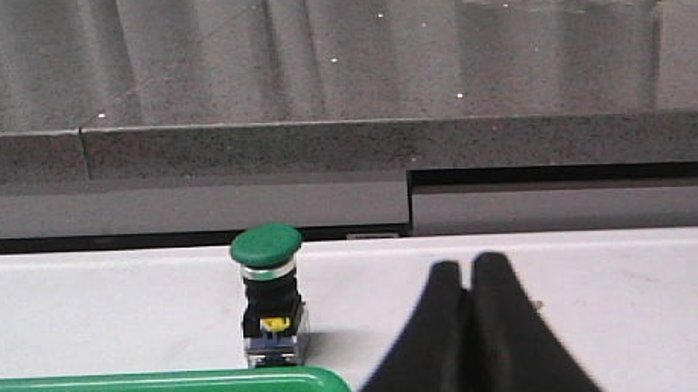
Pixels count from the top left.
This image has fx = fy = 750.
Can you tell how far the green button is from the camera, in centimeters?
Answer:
41cm
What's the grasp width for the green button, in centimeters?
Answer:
4cm
